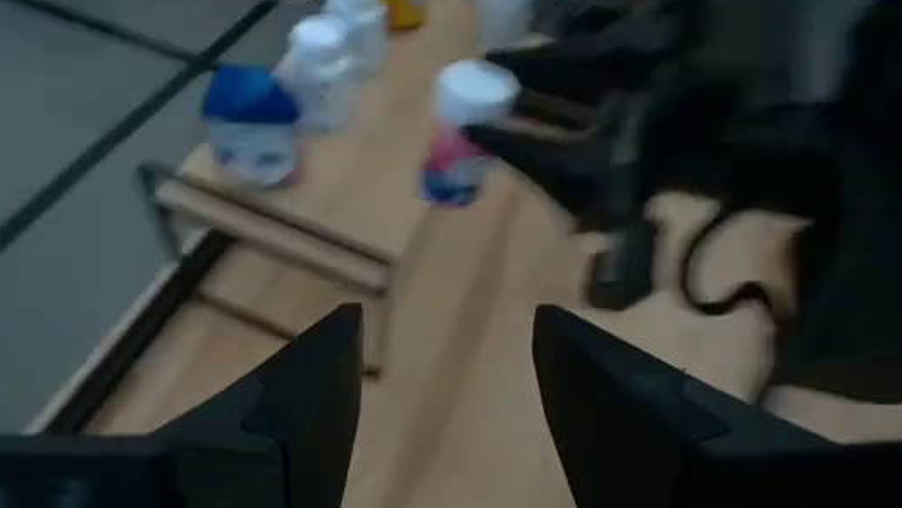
**Question:** If you subtract the horizontal image position of the white-capped bottle located at (312, 71) from that of the round cap located at (477, 85), measured from the left edge, is the result positive?
(1) no
(2) yes
**Answer:** 2

**Question:** To swap the white-capped bottle located at (312, 71) and the round cap located at (477, 85), which way should someone at the camera slide the round cap located at (477, 85), right or left?
(1) right
(2) left
**Answer:** 2

